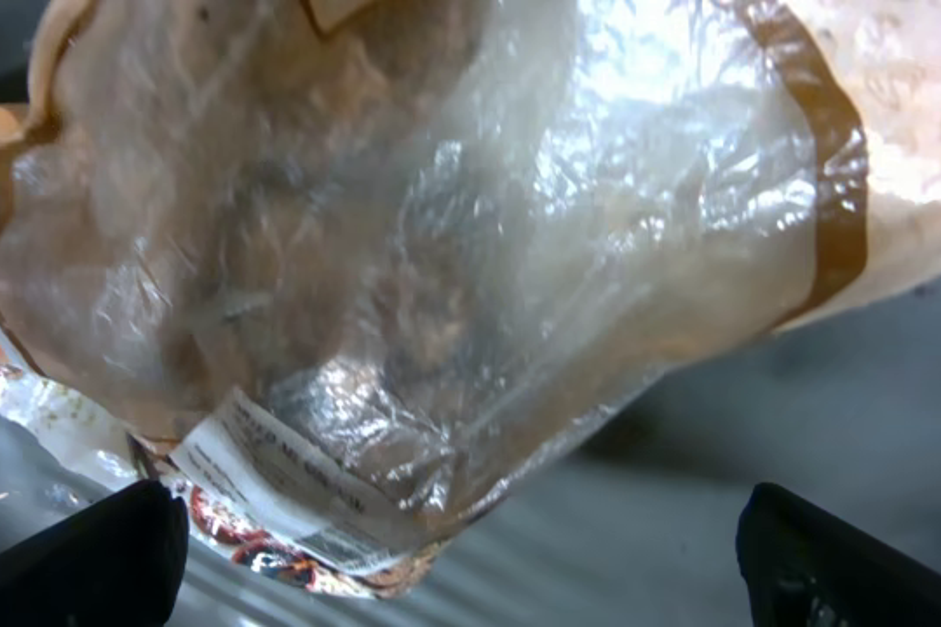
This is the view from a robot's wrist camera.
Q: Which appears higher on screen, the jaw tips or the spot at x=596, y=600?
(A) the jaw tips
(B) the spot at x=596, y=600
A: (A) the jaw tips
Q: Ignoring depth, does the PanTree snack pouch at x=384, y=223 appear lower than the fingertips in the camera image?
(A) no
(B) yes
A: (A) no
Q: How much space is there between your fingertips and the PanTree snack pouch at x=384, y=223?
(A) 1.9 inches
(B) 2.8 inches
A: (A) 1.9 inches
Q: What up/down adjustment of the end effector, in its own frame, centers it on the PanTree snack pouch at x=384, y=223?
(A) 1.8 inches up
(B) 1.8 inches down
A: (A) 1.8 inches up
